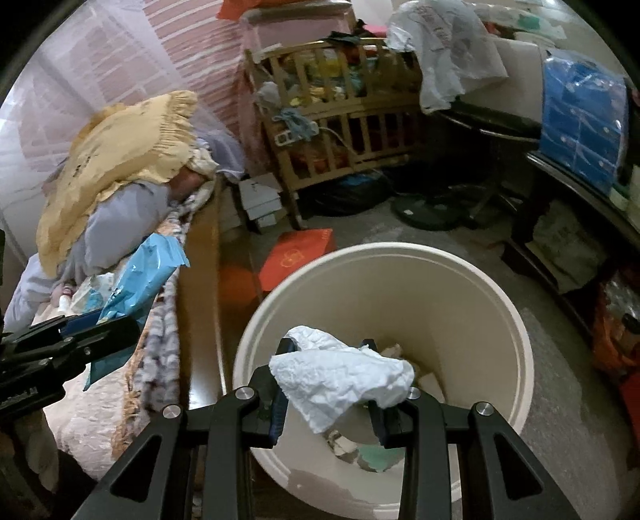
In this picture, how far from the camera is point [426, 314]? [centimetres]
30.3

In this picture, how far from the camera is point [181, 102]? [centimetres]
47.7

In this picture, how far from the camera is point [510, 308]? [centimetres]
17.9

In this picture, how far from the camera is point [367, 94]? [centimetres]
78.0

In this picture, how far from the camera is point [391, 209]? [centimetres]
111.3

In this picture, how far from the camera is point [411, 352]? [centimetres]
36.6

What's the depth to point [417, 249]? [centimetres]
25.5

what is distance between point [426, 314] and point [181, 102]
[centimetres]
79.4

